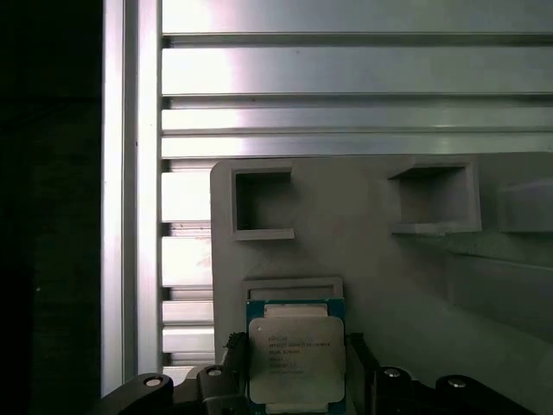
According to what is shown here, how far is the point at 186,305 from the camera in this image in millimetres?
212

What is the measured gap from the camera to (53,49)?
3.480 feet

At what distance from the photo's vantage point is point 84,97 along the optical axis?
105.5 cm

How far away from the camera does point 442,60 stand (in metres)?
0.219

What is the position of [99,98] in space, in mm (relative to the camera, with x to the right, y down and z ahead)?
(-546, -355, 1056)

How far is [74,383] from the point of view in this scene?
3.346 feet

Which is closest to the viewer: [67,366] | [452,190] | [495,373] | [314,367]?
[314,367]

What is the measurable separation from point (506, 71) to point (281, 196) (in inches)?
6.61

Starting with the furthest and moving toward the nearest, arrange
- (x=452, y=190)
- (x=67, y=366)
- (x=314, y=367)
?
(x=67, y=366) → (x=452, y=190) → (x=314, y=367)

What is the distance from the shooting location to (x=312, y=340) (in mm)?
152

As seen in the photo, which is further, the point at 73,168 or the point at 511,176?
the point at 73,168

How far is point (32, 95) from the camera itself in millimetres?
1058

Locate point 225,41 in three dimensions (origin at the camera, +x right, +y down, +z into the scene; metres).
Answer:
(-0.032, -0.110, 0.220)

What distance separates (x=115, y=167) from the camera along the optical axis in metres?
0.212

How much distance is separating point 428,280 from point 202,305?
138 millimetres

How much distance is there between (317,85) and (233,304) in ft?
0.480

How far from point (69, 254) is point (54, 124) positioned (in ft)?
1.342

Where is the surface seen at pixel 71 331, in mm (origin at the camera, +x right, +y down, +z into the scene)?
(-618, 361, 1025)

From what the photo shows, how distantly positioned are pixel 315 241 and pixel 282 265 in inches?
0.96

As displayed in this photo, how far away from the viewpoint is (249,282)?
0.639 feet

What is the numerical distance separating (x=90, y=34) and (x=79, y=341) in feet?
3.113

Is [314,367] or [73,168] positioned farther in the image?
[73,168]

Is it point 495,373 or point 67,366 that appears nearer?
point 495,373
